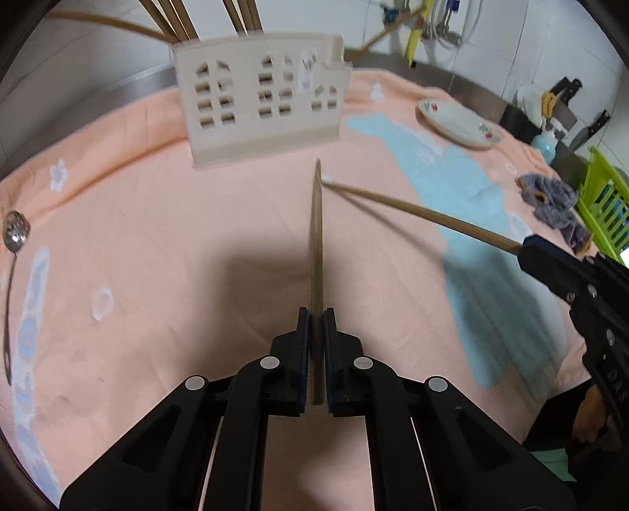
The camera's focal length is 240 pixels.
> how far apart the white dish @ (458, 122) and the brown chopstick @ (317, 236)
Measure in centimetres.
47.0 centimetres.
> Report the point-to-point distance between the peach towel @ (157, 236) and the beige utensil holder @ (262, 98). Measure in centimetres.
16.5 centimetres.
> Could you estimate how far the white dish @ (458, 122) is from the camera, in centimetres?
40.7 centimetres.
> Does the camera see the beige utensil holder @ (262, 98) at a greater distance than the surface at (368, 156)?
No.
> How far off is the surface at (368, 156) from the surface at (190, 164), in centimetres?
21.4 centimetres.
